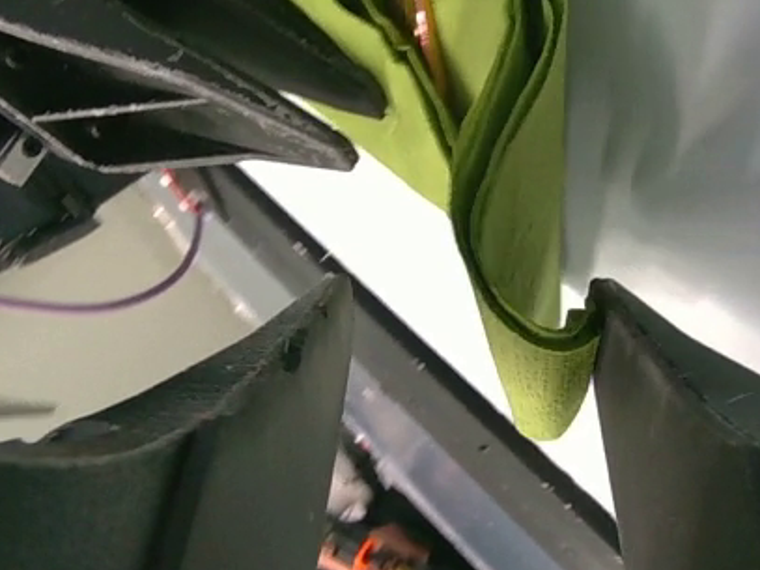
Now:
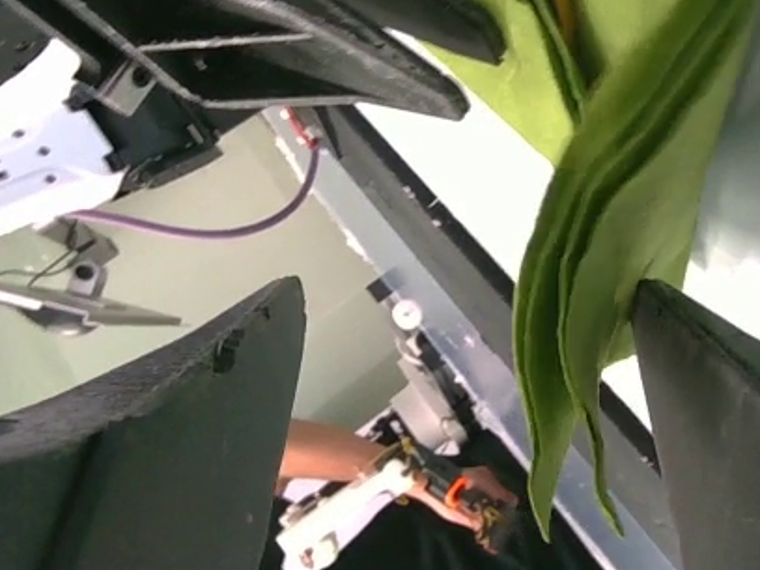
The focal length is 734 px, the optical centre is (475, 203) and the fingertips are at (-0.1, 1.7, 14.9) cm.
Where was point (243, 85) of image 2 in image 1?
[137, 149]
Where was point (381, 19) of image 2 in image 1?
[273, 83]
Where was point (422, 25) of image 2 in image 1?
[311, 86]
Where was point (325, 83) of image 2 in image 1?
[220, 143]
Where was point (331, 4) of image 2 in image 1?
[225, 71]
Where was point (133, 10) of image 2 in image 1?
[24, 83]
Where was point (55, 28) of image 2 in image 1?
out of view
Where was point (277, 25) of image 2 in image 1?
[173, 92]
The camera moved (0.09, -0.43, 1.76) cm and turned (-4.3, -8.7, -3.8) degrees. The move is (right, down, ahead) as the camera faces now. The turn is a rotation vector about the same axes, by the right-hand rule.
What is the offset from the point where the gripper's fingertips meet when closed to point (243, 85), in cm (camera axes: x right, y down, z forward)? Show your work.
Match in image 1: (137, 149)
Lens distortion: small, but the point shifts too little to triangulate reliably
Estimated depth ≈ 18.7 cm
Right of the camera = (x - centre x) * depth / focal length = (243 - 475) * 18.7 / 734 = -5.9 cm
Down from the camera = (y - centre y) * depth / focal length = (85 - 203) * 18.7 / 734 = -3.0 cm
From the fingertips = (right, down, depth) - fingertips = (-5.9, -3.0, 18.7) - (-0.1, 1.7, 14.9) = (-5.8, -4.7, 3.8) cm
Between the fingers? no
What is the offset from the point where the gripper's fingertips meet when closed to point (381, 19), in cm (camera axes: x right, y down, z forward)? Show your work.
Match in image 1: (273, 83)
Lens distortion: small, but the point shifts too little to triangulate reliably
Estimated depth ≈ 17.7 cm
Right of the camera = (x - centre x) * depth / focal length = (381 - 475) * 17.7 / 734 = -2.3 cm
Down from the camera = (y - centre y) * depth / focal length = (19 - 203) * 17.7 / 734 = -4.4 cm
From the fingertips = (right, down, depth) - fingertips = (-2.3, -4.4, 17.7) - (-0.1, 1.7, 14.9) = (-2.2, -6.1, 2.8) cm
Between the fingers? no
